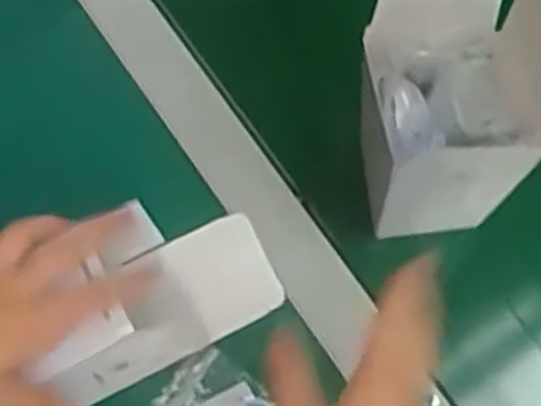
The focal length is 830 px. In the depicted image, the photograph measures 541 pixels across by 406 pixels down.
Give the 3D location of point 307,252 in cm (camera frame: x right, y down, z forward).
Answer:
(2.9, 3.7, 64.3)

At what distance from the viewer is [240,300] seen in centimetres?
54.8

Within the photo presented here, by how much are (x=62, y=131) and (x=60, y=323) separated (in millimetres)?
215

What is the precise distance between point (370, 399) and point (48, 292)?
191 millimetres

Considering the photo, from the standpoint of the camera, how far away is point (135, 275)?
1.562 ft

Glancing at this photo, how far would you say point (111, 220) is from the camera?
0.498 metres

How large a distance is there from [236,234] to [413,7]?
21.7cm

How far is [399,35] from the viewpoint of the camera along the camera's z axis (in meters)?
0.411

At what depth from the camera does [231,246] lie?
555 mm

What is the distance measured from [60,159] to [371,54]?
29.6cm

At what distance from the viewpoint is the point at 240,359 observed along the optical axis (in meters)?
0.537

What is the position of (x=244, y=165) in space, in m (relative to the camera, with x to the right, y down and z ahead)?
(-0.019, -0.030, 0.657)

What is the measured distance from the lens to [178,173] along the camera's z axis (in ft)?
2.091

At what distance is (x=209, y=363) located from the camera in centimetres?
54.2

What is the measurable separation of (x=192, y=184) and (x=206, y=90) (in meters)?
0.073

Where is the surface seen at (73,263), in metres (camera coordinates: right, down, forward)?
(-0.105, 0.031, 0.472)

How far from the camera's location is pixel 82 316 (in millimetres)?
467
